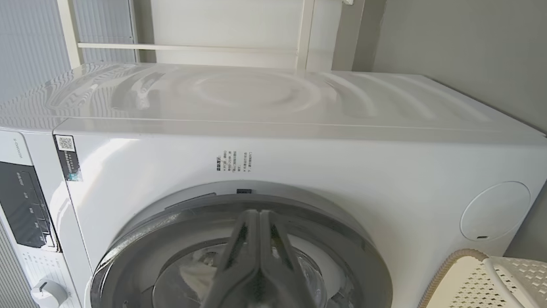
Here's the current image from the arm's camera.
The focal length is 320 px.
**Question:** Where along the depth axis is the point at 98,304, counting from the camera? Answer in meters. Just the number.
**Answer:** 0.445

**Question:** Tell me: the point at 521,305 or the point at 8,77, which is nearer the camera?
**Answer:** point at 521,305

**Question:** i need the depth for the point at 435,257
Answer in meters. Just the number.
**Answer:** 0.501

